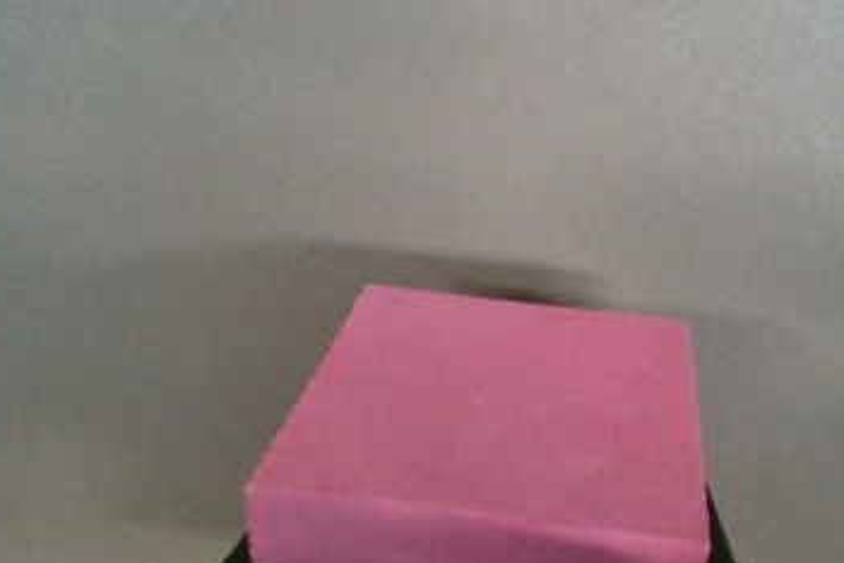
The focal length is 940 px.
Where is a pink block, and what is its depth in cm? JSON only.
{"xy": [479, 492], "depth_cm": 12.2}
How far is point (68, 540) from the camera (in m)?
0.21
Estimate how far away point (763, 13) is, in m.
0.19
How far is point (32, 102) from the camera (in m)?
0.19
